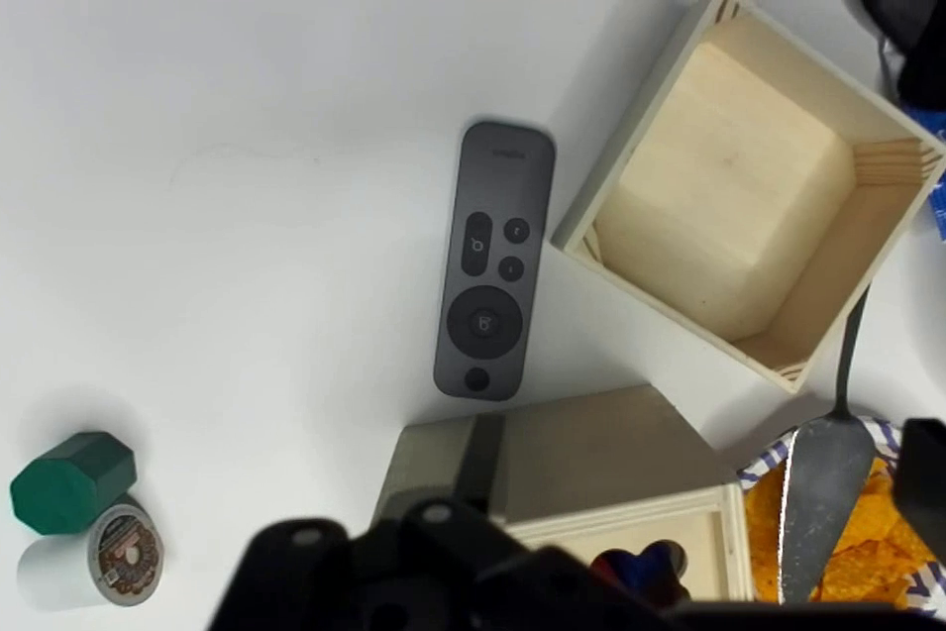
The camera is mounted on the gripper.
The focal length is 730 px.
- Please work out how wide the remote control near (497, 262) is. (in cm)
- roughly 4.7 cm
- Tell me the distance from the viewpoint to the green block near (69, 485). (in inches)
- roughly 13.2 in
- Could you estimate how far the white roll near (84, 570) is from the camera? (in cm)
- roughly 33.8 cm
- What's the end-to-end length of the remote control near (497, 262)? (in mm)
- roughly 142 mm
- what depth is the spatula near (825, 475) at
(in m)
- roughly 0.382 m
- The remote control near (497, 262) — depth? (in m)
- roughly 0.371 m
